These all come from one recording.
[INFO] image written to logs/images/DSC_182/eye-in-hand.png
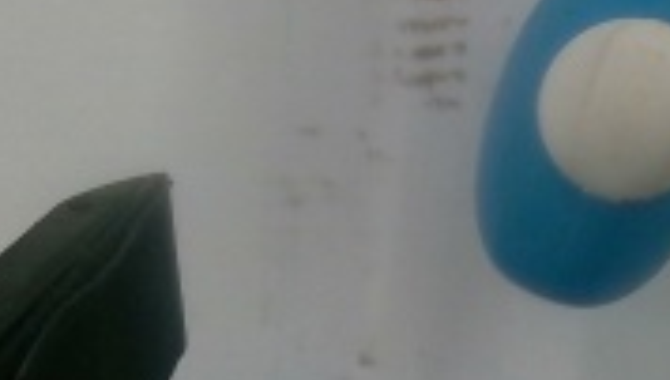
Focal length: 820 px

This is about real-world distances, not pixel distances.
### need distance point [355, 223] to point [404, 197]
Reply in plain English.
In the real scene, point [355, 223] and point [404, 197] are separated by 25 mm, point to point.

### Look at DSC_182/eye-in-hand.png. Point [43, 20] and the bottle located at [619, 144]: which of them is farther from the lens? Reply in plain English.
Out of point [43, 20] and the bottle located at [619, 144], the one further from the camera is point [43, 20].

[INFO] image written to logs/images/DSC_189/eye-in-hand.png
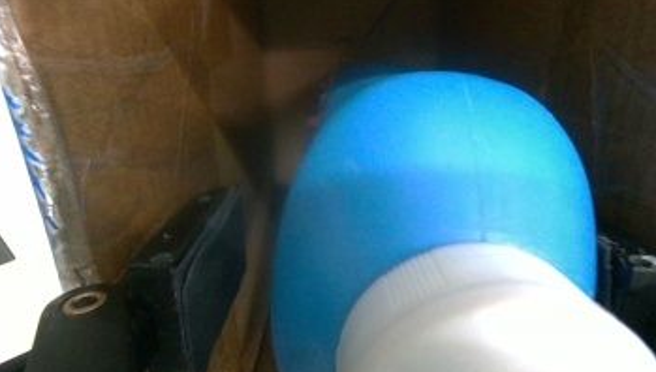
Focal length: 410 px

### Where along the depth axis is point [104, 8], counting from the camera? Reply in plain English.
In this image, the depth of point [104, 8] is roughly 70 mm.

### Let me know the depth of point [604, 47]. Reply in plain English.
Point [604, 47] is at a depth of 83 mm.

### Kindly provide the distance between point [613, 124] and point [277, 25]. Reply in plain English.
The estimated distance from point [277, 25] to point [613, 124] is 161 mm.

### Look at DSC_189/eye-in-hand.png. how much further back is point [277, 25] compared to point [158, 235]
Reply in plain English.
The front-to-back separation from point [158, 235] back to point [277, 25] is 128 mm.

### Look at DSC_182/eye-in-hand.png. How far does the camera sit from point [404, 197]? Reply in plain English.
From the lens, point [404, 197] is about 349 mm away.

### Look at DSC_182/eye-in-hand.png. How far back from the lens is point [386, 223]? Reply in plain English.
The camera is separated from point [386, 223] by 352 mm.

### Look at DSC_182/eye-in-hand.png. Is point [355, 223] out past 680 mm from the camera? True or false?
False

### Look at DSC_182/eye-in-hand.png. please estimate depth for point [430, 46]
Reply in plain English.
The z-distance from the camera to point [430, 46] is 338 mm.

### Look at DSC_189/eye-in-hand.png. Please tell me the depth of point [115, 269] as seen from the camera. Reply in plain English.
In camera coordinates, point [115, 269] has a depth of 63 mm.

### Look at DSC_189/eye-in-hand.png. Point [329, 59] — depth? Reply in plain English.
The depth of point [329, 59] is 208 mm.

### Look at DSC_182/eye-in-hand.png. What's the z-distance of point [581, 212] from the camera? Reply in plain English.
Point [581, 212] is at a depth of 159 mm.

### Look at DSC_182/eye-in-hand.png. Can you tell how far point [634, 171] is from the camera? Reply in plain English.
From where the picture was taken, point [634, 171] is about 144 mm away.

